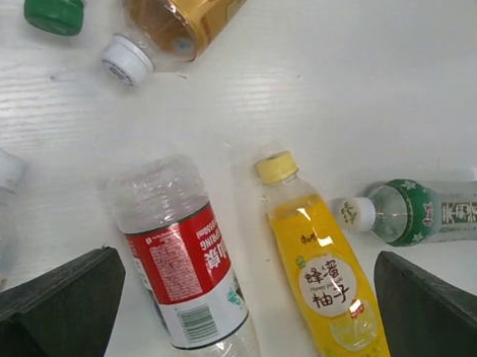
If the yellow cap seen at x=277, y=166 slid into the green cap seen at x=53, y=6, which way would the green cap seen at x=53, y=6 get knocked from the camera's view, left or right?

left

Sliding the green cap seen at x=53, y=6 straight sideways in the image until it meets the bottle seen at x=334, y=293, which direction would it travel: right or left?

right

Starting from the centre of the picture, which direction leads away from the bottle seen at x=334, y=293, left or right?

left

